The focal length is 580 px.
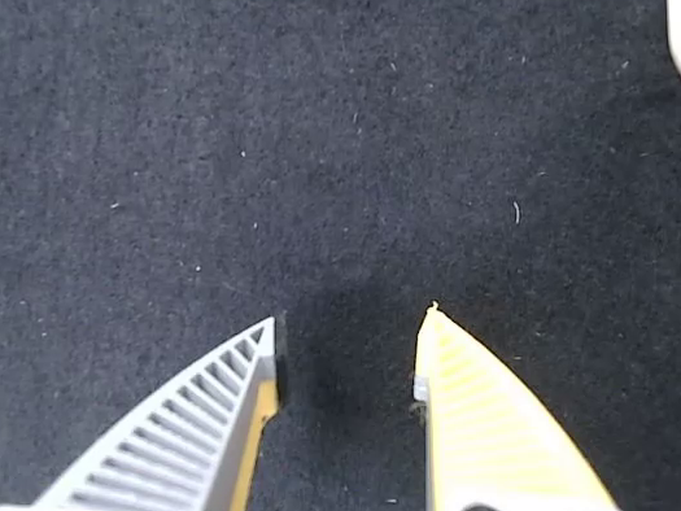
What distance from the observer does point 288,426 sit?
0.143 metres

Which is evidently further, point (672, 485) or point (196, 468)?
point (672, 485)

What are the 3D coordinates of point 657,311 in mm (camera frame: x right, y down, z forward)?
(75, 13, 142)

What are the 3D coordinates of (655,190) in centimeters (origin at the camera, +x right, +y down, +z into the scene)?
(7.6, -1.6, 14.4)

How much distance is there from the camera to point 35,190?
0.149 metres

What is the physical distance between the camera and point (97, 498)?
8.2 centimetres

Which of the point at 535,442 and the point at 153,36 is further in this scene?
the point at 153,36

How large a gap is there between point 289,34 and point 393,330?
79 mm

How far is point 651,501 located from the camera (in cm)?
13.9

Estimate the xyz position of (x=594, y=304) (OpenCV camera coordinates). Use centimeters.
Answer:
(6.1, 1.2, 14.3)

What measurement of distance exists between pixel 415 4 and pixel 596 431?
0.113 metres

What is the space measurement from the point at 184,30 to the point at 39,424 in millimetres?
106

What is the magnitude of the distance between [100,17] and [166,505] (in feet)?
0.409

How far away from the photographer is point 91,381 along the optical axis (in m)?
0.145

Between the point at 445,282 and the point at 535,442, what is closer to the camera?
the point at 535,442

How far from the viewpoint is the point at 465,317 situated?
143mm

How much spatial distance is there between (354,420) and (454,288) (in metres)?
0.040

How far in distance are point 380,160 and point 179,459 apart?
0.086m

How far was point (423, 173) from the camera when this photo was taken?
0.477ft

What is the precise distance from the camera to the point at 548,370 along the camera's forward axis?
14.2 centimetres

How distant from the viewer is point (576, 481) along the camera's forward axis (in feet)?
0.267
